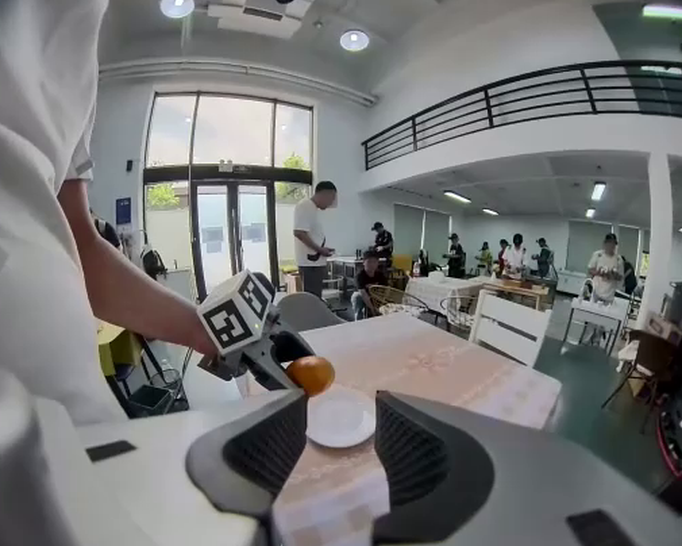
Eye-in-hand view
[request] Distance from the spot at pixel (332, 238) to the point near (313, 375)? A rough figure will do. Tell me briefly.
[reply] It's about 15 ft.
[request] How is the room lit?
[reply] It is lit by daylight from the tall windows along with ceiling lights.
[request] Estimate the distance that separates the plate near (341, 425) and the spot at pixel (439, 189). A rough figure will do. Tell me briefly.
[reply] 18 ft or so.
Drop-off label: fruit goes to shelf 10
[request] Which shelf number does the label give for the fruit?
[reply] Shelf 10
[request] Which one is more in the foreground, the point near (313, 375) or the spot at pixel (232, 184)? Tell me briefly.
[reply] The point near (313, 375) is closer to the camera.
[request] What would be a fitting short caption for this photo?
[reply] Gripper holding fruit near a plate
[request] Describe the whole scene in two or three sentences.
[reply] A hand-held gripper with a patterned marker cube holds a round orange fruit near a white plate on a pink-and-white covered table. Behind it is a bright, high-ceilinged room with tall glass doors and a railed upper level. Several people are standing or sitting around other tables in the background.
